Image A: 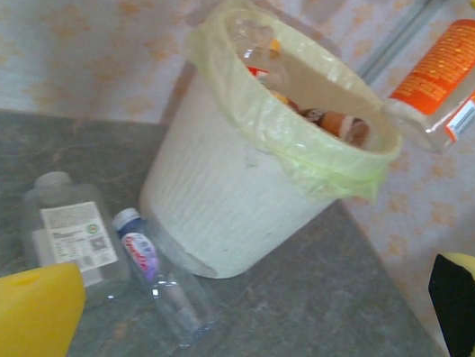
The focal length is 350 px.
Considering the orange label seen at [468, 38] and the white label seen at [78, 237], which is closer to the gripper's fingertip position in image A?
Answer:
the orange label
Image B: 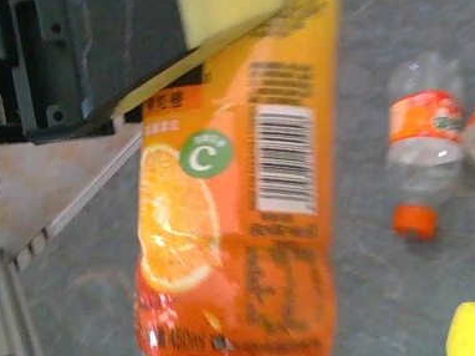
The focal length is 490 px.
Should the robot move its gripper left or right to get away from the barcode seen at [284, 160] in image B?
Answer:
left
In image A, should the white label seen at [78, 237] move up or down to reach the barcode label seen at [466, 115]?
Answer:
up
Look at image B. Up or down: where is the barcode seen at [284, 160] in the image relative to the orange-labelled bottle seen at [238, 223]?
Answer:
up
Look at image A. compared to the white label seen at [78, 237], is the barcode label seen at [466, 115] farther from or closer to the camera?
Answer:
closer
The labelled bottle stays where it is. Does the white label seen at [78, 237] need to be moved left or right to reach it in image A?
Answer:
right
